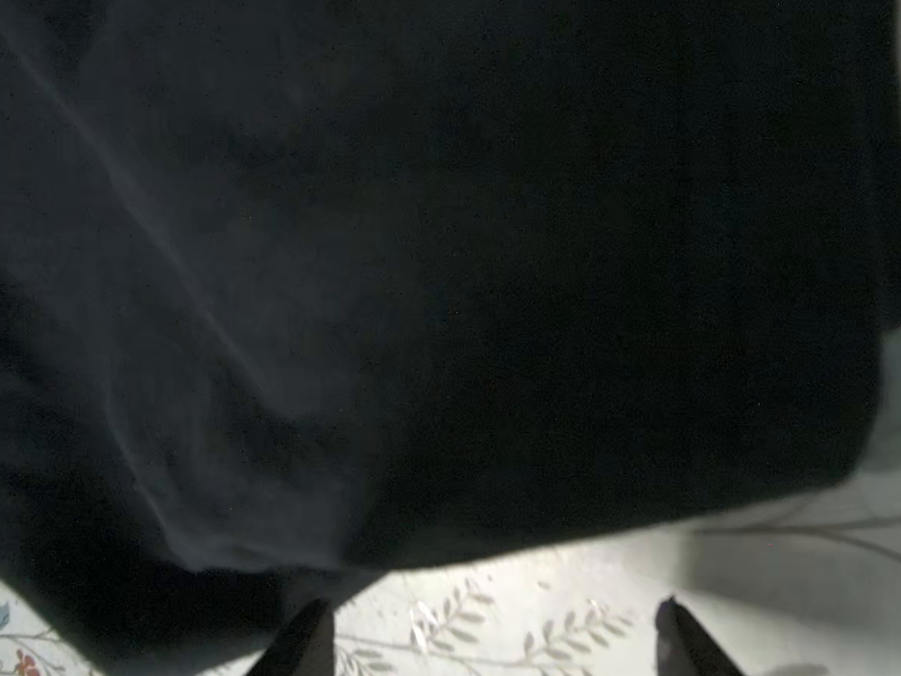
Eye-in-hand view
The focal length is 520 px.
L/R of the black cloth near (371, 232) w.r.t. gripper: Left
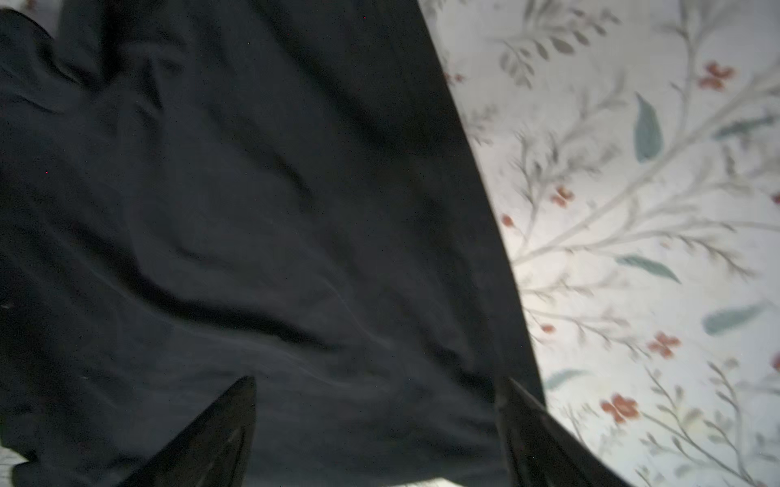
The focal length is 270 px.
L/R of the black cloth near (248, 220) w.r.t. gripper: Left
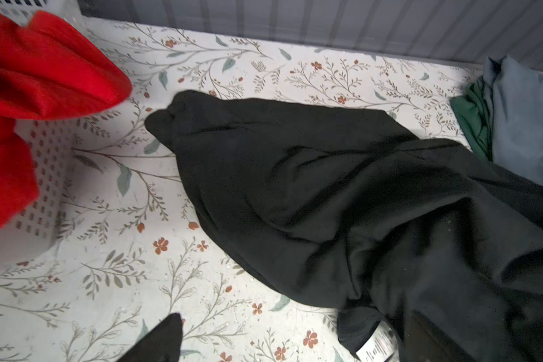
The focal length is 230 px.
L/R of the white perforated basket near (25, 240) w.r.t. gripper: Left
